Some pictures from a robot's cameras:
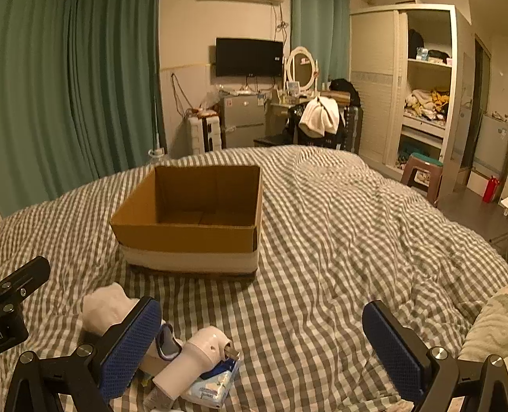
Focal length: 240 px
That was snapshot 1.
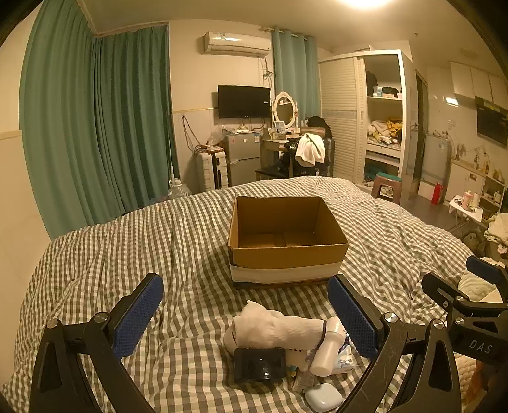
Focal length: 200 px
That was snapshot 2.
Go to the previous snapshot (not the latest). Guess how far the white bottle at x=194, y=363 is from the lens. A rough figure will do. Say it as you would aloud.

twenty-one centimetres

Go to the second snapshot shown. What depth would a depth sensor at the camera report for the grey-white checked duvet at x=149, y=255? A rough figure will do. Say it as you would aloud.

forty-seven centimetres

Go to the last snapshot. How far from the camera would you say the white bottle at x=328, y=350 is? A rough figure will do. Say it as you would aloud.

twenty centimetres

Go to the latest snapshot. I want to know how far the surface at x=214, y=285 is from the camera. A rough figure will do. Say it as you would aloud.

thirty-eight centimetres

